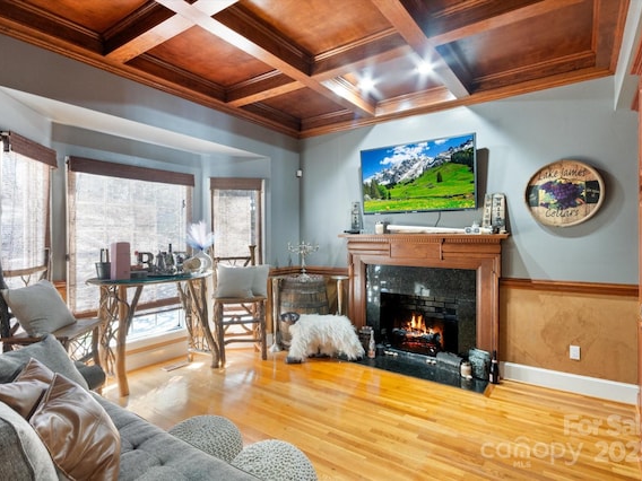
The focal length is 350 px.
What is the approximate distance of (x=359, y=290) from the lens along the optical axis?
4.09 m

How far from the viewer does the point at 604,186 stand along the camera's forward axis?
2.84m

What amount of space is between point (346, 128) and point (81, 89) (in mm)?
2718

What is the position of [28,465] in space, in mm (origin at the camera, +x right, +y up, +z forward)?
(-620, -478, 730)

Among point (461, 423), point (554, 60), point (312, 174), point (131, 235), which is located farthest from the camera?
point (312, 174)

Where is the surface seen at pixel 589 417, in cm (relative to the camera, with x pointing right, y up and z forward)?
(200, -132, 258)

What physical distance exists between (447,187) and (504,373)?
1.86 meters

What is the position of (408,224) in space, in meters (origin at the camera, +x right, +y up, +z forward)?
(0.97, 0.18, 3.84)

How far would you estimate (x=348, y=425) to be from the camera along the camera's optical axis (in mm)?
2447

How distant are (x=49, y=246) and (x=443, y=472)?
140 inches

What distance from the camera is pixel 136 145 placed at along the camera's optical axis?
12.4 ft

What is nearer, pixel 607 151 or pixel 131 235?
pixel 607 151

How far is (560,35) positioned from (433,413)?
301 centimetres

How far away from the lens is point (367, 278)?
4051mm

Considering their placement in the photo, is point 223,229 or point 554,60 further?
point 223,229

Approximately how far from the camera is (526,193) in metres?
3.16

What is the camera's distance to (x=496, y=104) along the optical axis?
10.9 ft

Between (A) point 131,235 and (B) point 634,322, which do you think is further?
(A) point 131,235

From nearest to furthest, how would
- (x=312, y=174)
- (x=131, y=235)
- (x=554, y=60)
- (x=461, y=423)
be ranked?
(x=461, y=423), (x=554, y=60), (x=131, y=235), (x=312, y=174)

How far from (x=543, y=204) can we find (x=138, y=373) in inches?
162

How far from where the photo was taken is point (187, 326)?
372 cm

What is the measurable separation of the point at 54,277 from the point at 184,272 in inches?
48.0

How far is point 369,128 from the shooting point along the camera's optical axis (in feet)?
13.6
